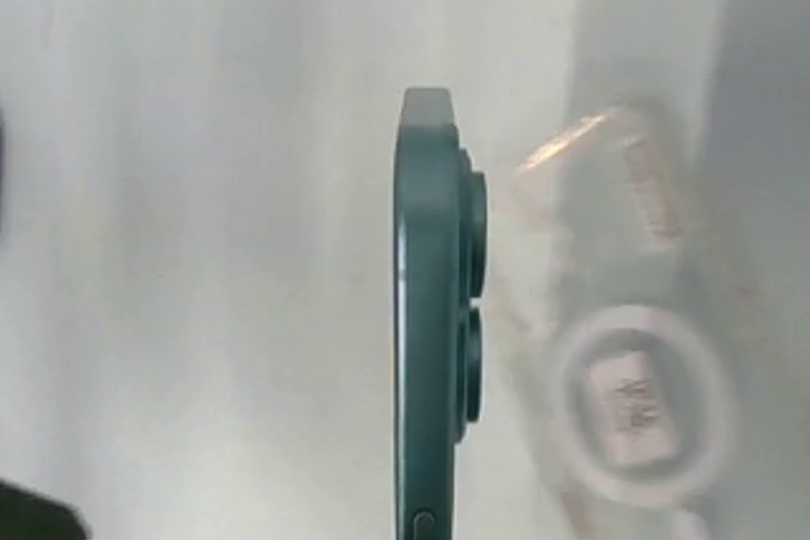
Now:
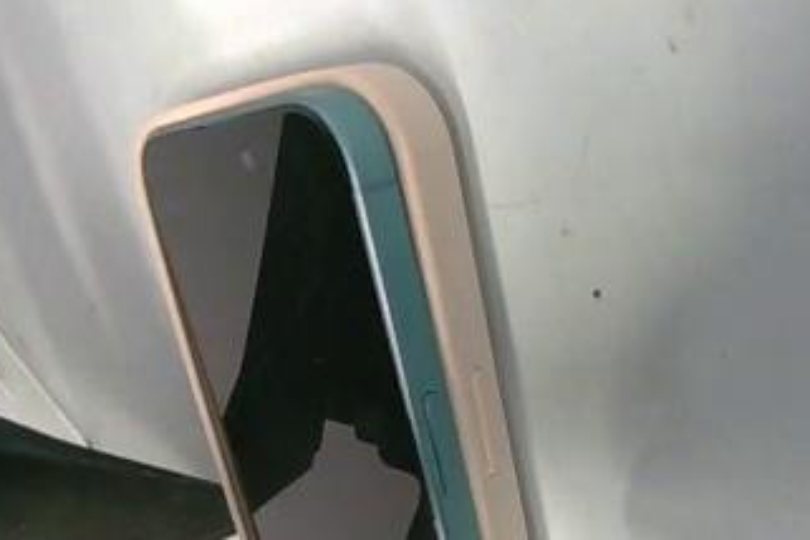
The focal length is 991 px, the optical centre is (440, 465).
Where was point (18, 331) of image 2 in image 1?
out of view
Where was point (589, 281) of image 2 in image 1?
out of view
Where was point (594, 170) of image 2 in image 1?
out of view
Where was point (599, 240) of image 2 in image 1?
out of view
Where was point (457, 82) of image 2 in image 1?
out of view
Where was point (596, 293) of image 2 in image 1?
out of view
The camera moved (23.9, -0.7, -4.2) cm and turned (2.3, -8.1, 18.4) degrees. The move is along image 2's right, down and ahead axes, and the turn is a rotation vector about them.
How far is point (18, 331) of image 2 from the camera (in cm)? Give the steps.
Match in image 1: out of view, so can't triangulate
Estimated depth ≈ 27.3 cm
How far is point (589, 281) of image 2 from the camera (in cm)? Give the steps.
Match in image 1: out of view, so can't triangulate
Estimated depth ≈ 14.4 cm
